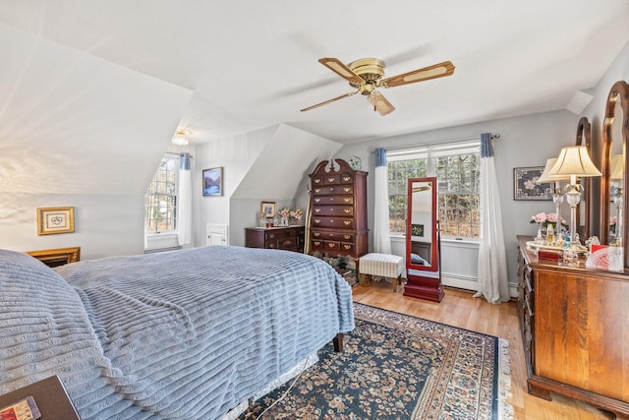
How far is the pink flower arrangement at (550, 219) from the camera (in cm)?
294.1
